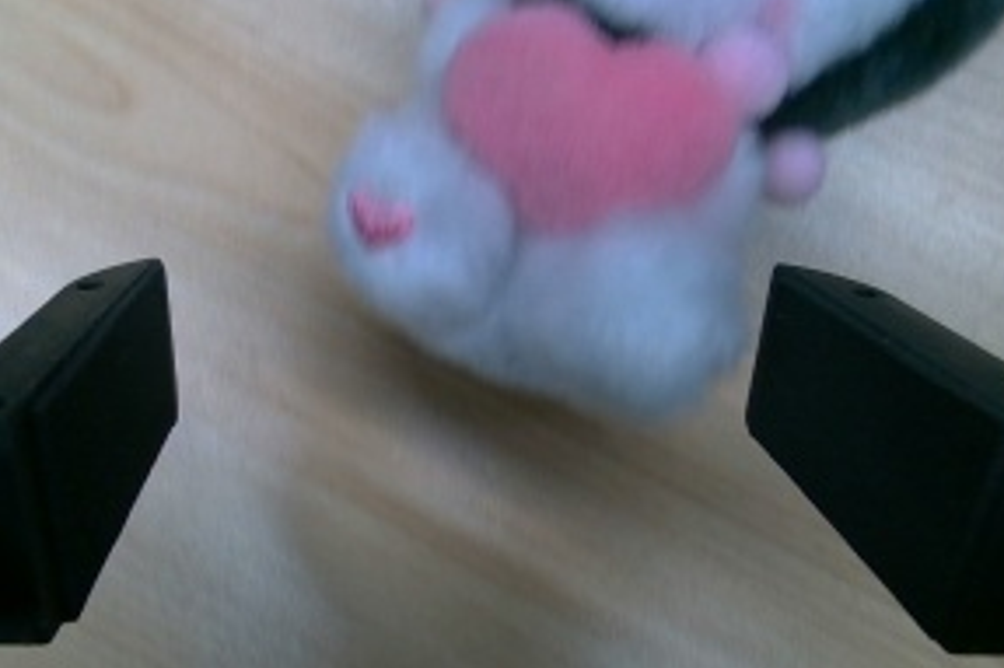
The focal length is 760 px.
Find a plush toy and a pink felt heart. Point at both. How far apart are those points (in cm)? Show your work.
Plush toy: pixel (694, 8), depth ≈ 8.5 cm
Pink felt heart: pixel (603, 124), depth ≈ 7.7 cm
Difference across the image ≈ 1.9 cm
Depth difference = 8.5 - 7.7 = 0.8 cm
Total distance = sqrt(difference across the image^2 + depth difference^2) = sqrt(1.9^2 + 0.8^2) = 2.1 cm
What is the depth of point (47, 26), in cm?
13.7
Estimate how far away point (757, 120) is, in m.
0.089
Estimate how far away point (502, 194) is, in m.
0.082
